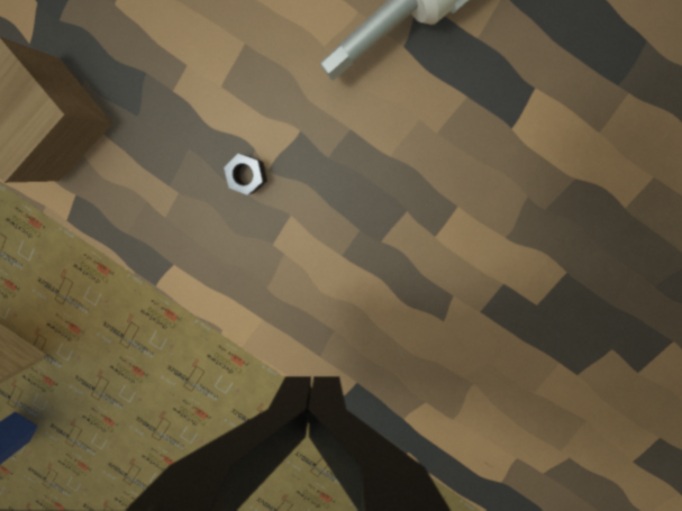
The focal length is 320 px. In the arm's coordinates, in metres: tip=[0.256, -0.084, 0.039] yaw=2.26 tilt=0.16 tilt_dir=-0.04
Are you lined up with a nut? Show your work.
Nut: at (235, 176)
Spot straight below the gripper: (331, 323)
Gap right in the picture ≈ -0.044 m
Gap up in the picture ≈ 0.074 m
Picture right, in the arm's axes = (cos(yaw), sin(yaw)) = (cos(2.26), sin(2.26)) = (-0.636, 0.772)
Picture up, in the arm's axes = (-sin(yaw), cos(yaw)) = (-0.772, -0.636)
Move = gap right × picture right + gap up × picture up = -0.044 × (-0.636, 0.772) + 0.074 × (-0.772, -0.636) = (-0.029, -0.081) m
Target = tip + move = (0.256, -0.084) + (-0.029, -0.081) = (0.227, -0.165) m
Length of the move = √((-0.029)² + (-0.081)²) = 0.086 m
Lined up (within 0.02 m)? 0.086 ≥ 0.02, so no
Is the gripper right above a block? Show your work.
Block: at (32, 115)
Spot straight below the gripper: (331, 323)
Gap right in the picture ≈ -0.121 m
Gap up in the picture ≈ 0.100 m
Picture right, in the arm's axes = (cos(yaw), sin(yaw)) = (cos(2.26), sin(2.26)) = (-0.636, 0.772)
Picture up, in the arm's axes = (-sin(yaw), cos(yaw)) = (-0.772, -0.636)
Move = gap right × picture right + gap up × picture up = -0.121 × (-0.636, 0.772) + 0.100 × (-0.772, -0.636) = (0.000, -0.157) m
Target = tip + move = (0.256, -0.084) + (0.000, -0.157) = (0.256, -0.241) m
Length of the move = √(0.000² + (-0.157)²) = 0.157 m
Lined up (within 0.02 m)? 0.157 ≥ 0.02, so no
